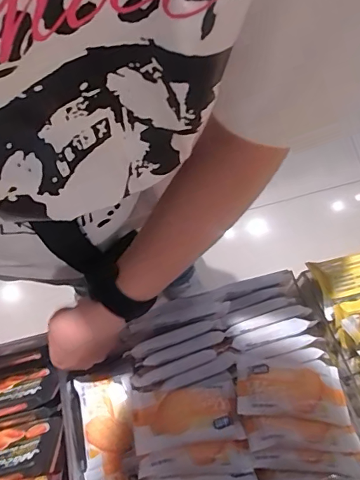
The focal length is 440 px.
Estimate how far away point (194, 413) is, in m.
0.451
